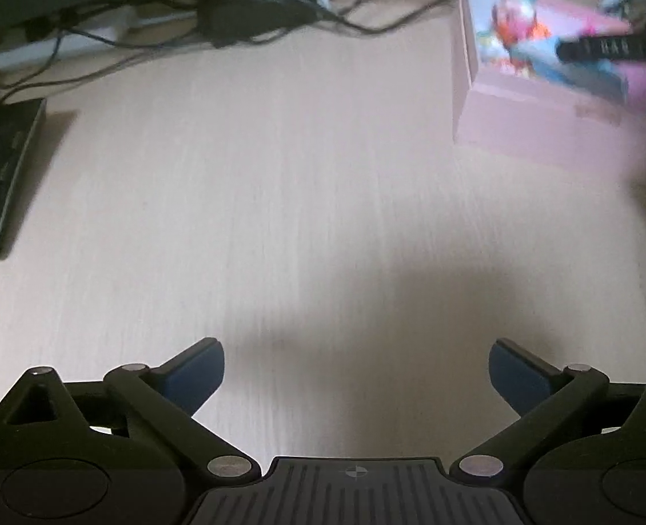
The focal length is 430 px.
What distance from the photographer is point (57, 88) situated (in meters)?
0.323

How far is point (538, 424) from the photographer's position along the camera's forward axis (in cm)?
7.0

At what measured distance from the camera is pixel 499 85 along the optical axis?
23.9 centimetres

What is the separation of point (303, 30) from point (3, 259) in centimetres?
31.9

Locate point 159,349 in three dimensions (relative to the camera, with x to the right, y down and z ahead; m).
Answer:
(-0.083, 0.044, 0.205)

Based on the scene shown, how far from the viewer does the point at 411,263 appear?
0.234 meters

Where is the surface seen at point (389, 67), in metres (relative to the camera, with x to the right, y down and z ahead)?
(0.053, -0.163, 0.333)

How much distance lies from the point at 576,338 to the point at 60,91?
17.60 inches

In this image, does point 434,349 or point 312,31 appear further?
point 312,31

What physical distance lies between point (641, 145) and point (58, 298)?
399 mm

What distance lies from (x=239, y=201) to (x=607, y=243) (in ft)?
0.791

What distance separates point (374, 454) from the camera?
181mm

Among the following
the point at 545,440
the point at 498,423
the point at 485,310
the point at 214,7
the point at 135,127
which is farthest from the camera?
the point at 214,7

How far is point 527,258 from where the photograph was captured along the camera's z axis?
9.27 inches

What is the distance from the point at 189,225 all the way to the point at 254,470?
19.9 cm

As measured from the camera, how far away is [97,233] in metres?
0.241

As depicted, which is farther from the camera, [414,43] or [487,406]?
[414,43]

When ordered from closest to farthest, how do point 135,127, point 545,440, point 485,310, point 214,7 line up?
point 545,440
point 485,310
point 135,127
point 214,7

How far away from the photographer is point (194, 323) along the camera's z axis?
0.700 feet

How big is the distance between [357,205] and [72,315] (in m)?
0.179

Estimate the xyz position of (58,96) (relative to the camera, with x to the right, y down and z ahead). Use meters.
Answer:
(-0.244, -0.145, 0.316)

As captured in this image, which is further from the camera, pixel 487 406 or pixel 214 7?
pixel 214 7

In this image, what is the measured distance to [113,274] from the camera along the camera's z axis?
0.742ft
